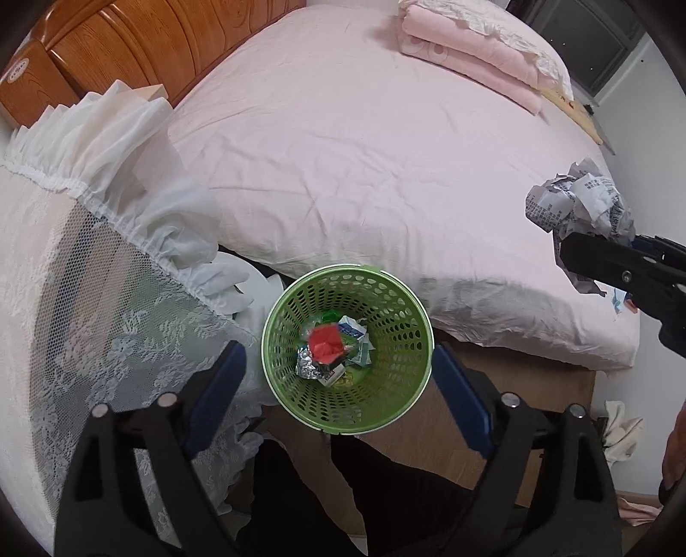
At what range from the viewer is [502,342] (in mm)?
640

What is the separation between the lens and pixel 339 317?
2.071 ft

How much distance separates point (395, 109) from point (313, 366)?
0.668 metres

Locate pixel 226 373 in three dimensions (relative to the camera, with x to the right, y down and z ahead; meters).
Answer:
(-0.045, 0.038, 0.095)

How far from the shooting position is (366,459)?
0.527 metres

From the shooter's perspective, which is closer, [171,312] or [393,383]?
[171,312]

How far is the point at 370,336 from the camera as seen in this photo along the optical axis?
649 millimetres

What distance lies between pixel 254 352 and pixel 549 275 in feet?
2.134

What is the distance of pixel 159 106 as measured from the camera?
0.125 meters

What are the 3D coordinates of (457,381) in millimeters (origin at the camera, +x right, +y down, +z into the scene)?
(46, 39, 90)

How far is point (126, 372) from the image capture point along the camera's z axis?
0.597 feet

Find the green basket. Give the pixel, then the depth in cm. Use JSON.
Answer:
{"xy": [274, 342], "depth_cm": 41.2}

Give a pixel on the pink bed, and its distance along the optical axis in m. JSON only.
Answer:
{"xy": [365, 150], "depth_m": 0.521}

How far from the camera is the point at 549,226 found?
0.300ft

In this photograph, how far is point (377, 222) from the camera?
47.0 centimetres

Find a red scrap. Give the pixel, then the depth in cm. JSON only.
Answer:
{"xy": [326, 346], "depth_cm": 54.0}

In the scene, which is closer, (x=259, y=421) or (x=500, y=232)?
(x=500, y=232)

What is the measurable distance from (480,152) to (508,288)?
1.215 ft

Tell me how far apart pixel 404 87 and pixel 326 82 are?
236 mm

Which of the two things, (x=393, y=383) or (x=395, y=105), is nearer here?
(x=393, y=383)
